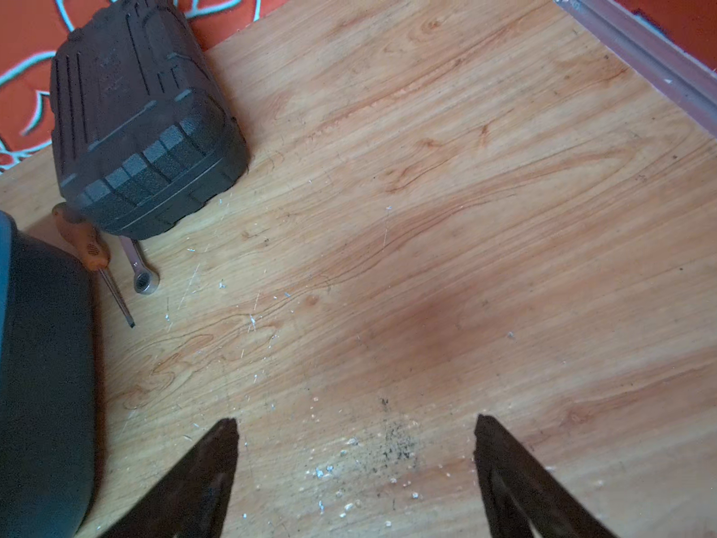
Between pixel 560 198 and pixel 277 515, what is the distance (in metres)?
0.24

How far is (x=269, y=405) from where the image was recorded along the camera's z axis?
196 millimetres

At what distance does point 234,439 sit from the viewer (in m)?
0.09

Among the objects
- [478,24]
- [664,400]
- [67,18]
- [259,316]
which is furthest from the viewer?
[67,18]

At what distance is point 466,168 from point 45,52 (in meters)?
0.48

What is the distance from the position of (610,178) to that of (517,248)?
0.07 meters

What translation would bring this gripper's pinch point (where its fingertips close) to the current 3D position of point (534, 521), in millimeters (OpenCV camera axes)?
(40, 5, -26)

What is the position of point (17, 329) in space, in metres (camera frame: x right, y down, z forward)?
(-0.213, 0.035, 0.187)

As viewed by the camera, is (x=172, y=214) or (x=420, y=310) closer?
(x=420, y=310)

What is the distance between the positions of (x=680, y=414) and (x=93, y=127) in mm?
409

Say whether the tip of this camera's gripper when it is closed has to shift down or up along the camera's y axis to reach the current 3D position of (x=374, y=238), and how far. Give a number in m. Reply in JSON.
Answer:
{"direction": "up", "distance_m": 0.069}

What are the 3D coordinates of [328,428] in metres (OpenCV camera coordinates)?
(-0.018, 0.089, 0.182)

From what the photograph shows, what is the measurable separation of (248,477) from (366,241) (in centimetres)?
15.8

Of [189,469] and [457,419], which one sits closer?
[189,469]

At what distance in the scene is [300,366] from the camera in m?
0.20

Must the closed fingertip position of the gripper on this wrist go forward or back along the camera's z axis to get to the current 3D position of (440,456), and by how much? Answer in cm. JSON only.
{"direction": "forward", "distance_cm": 6.6}

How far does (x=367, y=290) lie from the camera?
20.4 centimetres

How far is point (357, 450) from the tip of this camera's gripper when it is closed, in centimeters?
9.1

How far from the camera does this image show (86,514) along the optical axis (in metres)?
0.20

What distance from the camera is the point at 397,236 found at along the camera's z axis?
21.1 centimetres

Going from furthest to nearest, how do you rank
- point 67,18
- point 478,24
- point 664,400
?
point 67,18 → point 478,24 → point 664,400

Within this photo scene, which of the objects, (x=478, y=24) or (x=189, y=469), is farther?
(x=478, y=24)

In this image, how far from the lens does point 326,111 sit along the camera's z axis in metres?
0.27

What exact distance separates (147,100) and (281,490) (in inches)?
10.80

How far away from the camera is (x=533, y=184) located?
0.20 metres

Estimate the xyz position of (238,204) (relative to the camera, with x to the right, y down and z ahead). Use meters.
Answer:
(-0.105, -0.053, 0.261)

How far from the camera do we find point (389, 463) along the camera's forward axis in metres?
0.17
